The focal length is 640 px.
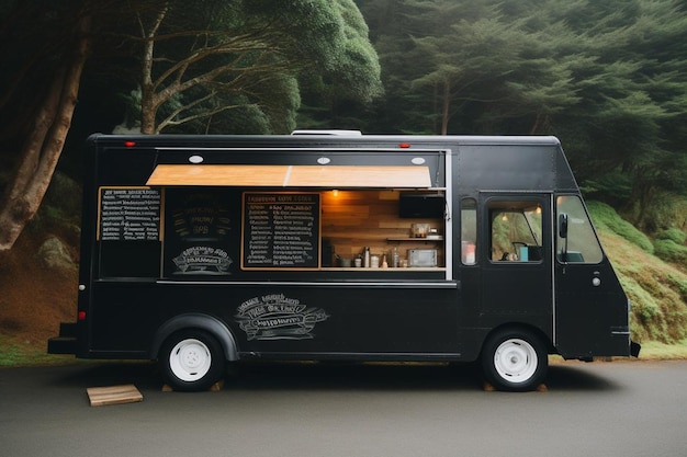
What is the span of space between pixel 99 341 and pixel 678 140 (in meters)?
20.9

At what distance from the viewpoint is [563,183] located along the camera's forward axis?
8.44 meters

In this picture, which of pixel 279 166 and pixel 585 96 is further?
pixel 585 96

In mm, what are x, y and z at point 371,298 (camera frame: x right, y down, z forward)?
(363, 911, 8328)

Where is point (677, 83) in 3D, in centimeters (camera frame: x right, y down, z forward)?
(1161, -503, 2231)

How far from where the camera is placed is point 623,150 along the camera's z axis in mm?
21859

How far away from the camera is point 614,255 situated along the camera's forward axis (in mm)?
16297

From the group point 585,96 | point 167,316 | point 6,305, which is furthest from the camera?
point 585,96

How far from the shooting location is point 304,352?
8.29 metres

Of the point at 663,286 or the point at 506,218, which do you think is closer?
the point at 506,218

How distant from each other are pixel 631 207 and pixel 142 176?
18.8 meters

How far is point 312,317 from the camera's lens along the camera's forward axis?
8.31 m

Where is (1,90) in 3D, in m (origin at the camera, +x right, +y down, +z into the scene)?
(-8.67, -3.51, 16.30)

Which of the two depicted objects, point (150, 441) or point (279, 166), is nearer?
point (150, 441)

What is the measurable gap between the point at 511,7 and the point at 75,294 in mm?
18945

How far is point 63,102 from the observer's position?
12297 mm

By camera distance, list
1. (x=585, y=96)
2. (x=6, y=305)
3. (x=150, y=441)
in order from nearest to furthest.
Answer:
(x=150, y=441) < (x=6, y=305) < (x=585, y=96)

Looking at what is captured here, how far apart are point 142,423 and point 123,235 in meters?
2.67

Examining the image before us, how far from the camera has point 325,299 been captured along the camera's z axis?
8328mm

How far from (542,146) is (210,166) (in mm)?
4397

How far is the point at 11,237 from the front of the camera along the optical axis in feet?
38.7

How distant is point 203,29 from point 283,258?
25.7 feet

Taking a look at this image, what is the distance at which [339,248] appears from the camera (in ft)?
29.0
